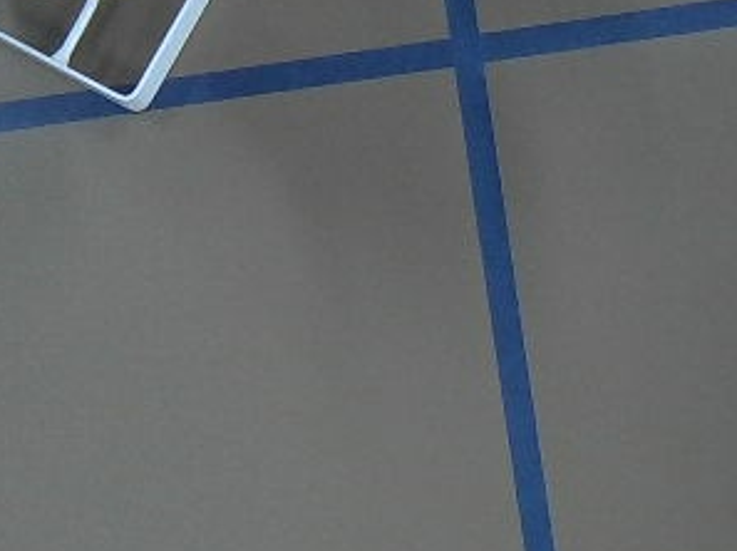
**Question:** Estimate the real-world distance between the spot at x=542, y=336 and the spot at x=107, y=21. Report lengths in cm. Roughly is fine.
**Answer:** Roughly 18 centimetres

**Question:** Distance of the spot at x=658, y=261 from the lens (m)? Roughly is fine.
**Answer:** Roughly 0.38 metres

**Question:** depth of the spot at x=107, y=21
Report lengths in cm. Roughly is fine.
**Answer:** Roughly 40 centimetres

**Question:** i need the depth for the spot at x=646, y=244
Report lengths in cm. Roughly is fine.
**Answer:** Roughly 38 centimetres

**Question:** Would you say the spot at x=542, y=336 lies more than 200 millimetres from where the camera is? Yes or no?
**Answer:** Yes

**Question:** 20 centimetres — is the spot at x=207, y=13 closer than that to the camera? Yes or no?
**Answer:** No

